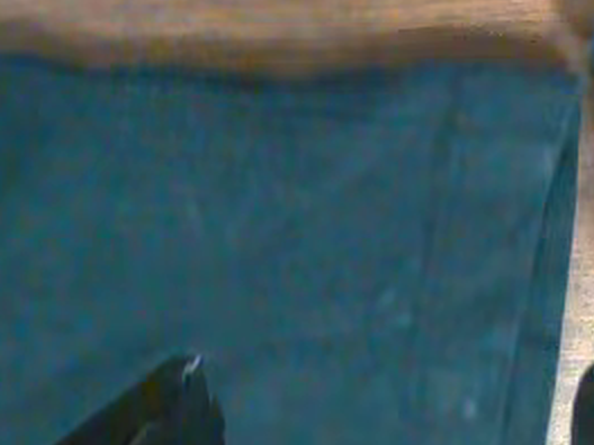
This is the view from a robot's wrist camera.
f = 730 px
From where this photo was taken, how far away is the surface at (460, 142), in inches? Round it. The depth is 6 in.
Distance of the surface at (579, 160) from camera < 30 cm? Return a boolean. true
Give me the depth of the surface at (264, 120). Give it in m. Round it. About 0.17 m.
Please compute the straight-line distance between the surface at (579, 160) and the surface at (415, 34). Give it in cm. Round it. 5 cm
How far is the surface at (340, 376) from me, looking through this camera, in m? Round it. Looks like 0.18 m.
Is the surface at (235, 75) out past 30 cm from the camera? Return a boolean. false
